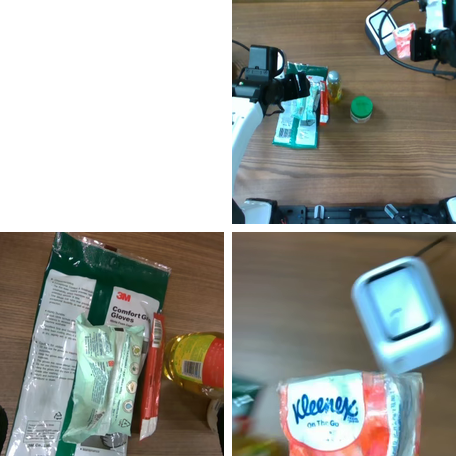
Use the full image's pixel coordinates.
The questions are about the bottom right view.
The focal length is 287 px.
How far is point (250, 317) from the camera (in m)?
0.458
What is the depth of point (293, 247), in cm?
48.5
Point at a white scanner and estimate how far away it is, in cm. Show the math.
Position in the image: (402, 313)
Edges: (382, 264), (422, 364)
Span in pixels = √((422 - 382)² + (364 - 264)²) = 108 px
True span ≈ 13.8 cm
Depth = focal length × true span / span in pixels = 287 × 13.8 / 108 = 36.7 cm
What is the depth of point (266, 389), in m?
0.423
